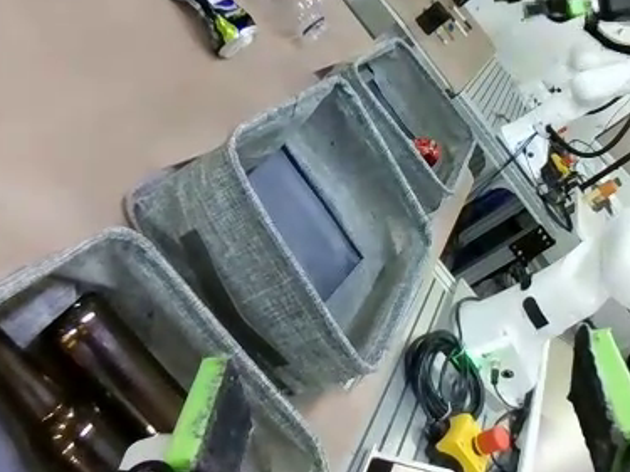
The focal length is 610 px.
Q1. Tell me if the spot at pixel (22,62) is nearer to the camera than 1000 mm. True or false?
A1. True.

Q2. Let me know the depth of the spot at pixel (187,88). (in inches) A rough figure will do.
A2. 25

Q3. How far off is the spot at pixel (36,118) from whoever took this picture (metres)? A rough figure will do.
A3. 0.46

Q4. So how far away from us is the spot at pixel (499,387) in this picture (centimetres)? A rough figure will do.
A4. 101

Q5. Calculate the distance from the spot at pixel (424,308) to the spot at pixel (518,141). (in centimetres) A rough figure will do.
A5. 122

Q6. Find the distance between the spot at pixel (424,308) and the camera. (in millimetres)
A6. 1034

